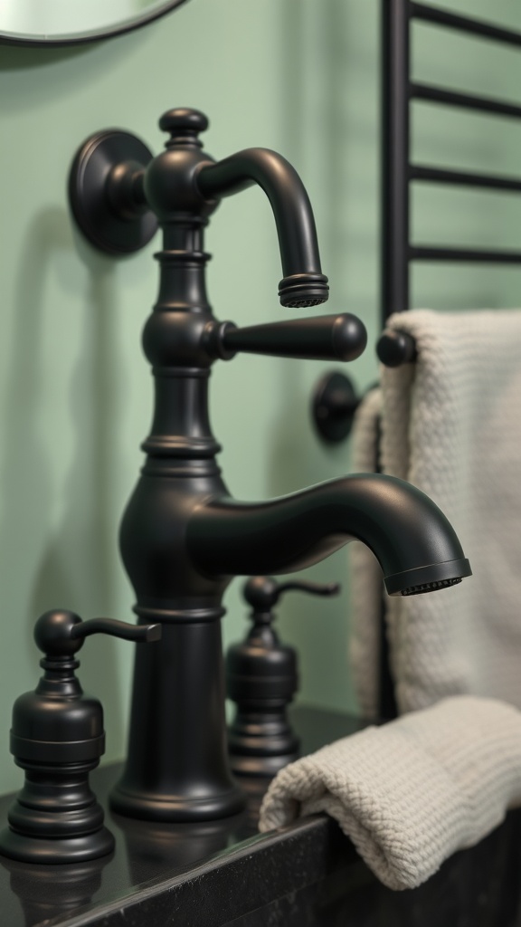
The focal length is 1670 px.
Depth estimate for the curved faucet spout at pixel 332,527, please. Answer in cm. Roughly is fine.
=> Its depth is about 75cm.
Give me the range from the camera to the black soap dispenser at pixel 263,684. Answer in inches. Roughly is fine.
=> Close to 35in.
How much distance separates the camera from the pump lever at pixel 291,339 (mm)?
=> It's about 757mm away.
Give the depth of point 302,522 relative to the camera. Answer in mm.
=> The depth is 763mm.
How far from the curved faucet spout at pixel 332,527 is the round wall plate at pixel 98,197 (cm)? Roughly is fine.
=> About 25cm.
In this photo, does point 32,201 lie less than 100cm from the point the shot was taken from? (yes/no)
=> yes
